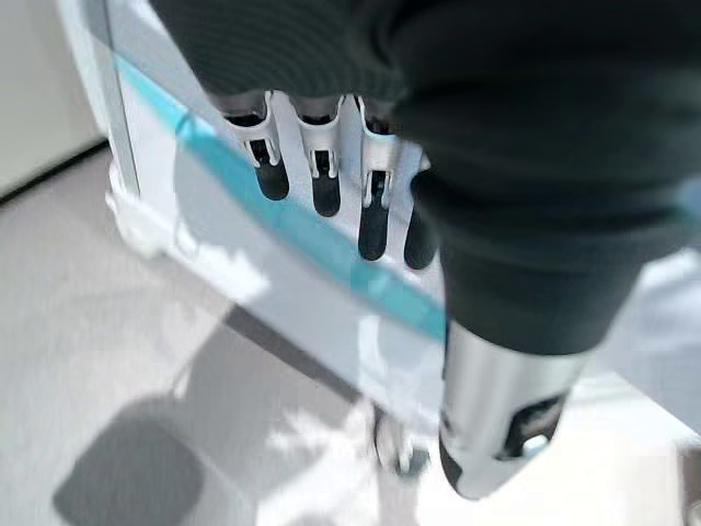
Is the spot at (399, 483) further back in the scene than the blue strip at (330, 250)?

yes

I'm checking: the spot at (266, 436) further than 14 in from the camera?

yes

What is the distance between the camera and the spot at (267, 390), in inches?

24.8 in

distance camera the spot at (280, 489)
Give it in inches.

22.7 in

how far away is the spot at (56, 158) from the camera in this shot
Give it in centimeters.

61.4 cm

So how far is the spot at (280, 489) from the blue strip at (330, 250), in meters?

0.464 m

